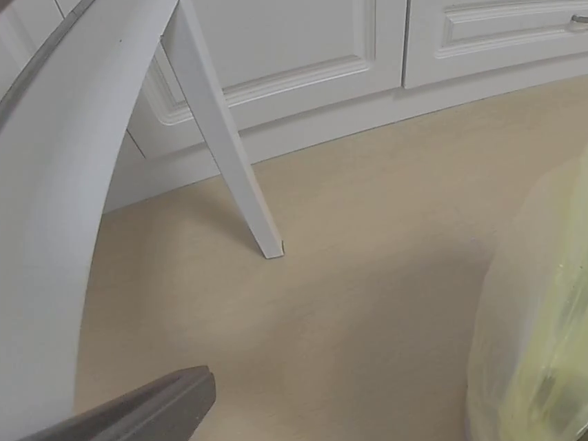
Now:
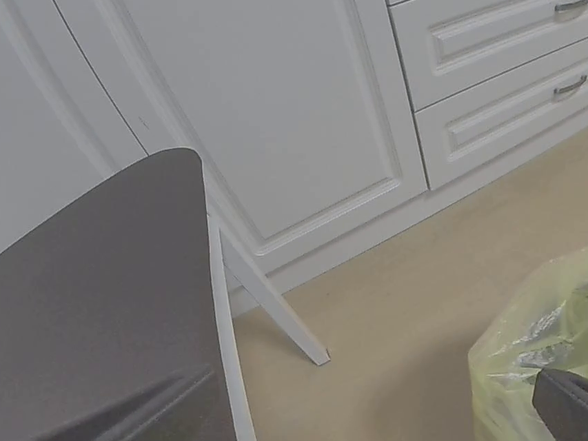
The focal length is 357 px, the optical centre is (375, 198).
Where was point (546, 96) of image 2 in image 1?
[562, 19]
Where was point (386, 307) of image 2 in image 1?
[320, 221]
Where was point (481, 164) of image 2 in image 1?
[469, 75]
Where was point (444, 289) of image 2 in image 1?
[398, 211]
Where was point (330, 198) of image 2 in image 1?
[275, 63]
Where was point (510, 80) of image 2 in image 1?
out of view
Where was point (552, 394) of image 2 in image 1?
on the gripper
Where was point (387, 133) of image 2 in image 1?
out of view
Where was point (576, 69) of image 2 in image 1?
out of view
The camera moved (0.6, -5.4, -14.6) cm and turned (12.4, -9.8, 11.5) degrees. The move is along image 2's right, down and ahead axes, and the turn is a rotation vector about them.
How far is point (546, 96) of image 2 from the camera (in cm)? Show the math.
Same point in image 1: (562, 19)
Lens distortion: too large to triangulate
Depth ≈ 71.3 cm
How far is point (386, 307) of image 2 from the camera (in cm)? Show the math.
Same point in image 1: (320, 221)
Lens distortion: small
Without the rotation = (320, 221) rotated by (-12.4, 9.8, -11.5) degrees = (394, 305)
Disparity in x = 394 − 386 = 8 px, too small to triangulate
Depth ≈ 64.1 cm
